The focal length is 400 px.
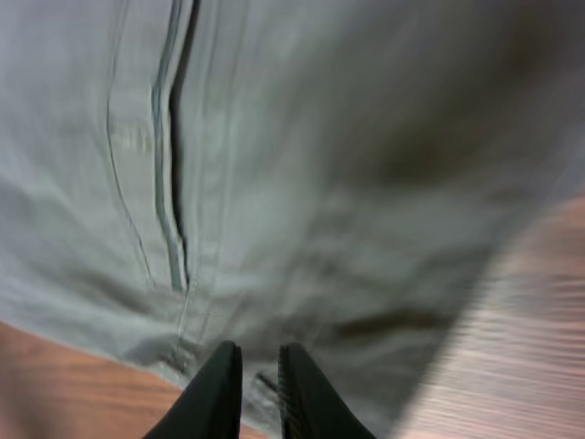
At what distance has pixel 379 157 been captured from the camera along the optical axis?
0.14 metres

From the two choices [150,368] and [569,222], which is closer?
[569,222]

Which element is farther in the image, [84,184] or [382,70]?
[84,184]

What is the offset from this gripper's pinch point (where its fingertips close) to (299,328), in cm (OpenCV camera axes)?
(1.1, 1.6, 9.1)

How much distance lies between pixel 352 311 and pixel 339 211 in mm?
47

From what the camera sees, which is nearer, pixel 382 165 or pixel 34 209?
pixel 382 165

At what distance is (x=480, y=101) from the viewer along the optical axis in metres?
0.12

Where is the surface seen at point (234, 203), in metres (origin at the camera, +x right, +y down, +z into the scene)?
(-0.025, -0.007, 0.165)

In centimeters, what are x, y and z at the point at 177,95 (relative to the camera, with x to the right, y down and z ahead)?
(-4.5, -4.8, 15.1)

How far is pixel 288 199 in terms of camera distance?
156 millimetres

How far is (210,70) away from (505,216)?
4.42 inches

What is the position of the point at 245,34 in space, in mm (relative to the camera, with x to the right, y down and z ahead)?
(-16, -63, 132)

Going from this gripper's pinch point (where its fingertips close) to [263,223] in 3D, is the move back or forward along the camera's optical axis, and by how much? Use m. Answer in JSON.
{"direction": "forward", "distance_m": 0.071}

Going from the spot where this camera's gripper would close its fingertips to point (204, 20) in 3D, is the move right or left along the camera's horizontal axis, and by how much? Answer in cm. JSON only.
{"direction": "left", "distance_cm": 2.2}

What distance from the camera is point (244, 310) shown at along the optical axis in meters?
0.19

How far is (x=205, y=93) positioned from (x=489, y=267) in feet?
0.39

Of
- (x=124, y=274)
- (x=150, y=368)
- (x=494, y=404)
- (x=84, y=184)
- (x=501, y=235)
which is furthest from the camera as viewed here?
(x=150, y=368)

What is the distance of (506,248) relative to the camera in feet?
0.45

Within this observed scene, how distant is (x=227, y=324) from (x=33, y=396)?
0.837ft

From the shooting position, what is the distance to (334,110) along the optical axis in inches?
5.30

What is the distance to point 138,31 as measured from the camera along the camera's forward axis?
5.66 inches

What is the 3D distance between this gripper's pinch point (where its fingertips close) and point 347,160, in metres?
0.08

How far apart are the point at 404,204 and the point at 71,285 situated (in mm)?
203

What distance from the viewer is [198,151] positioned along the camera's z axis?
0.16m

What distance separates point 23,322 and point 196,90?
0.791 feet

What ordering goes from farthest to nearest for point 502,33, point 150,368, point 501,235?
point 150,368 > point 501,235 > point 502,33

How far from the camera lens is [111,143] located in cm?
17.2
